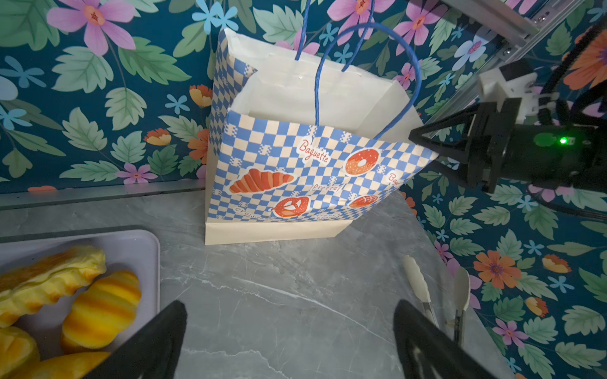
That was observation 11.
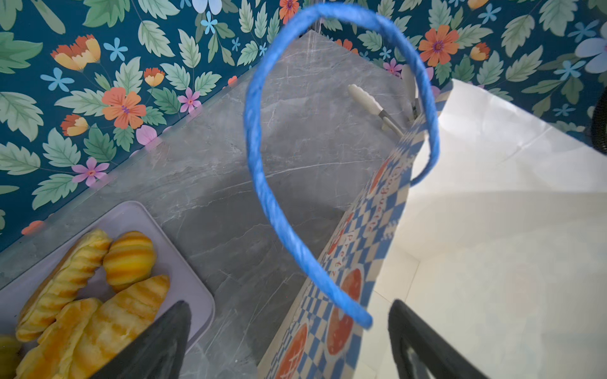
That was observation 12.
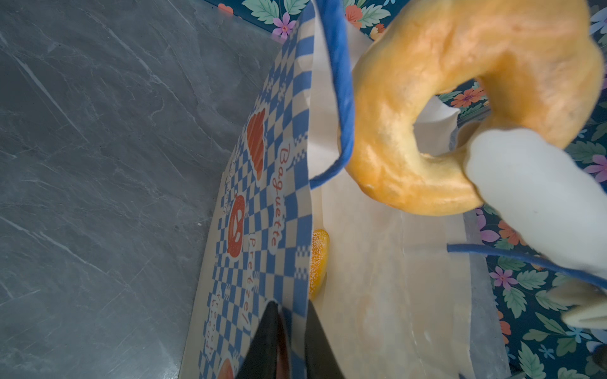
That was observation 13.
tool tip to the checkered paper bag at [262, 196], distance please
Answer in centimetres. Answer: 5.5 cm
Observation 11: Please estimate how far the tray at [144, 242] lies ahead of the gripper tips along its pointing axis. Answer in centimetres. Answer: 21.7 cm
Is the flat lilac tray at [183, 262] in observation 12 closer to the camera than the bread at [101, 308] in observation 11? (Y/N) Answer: N
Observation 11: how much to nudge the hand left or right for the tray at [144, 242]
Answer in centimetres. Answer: Left: 23.7 cm
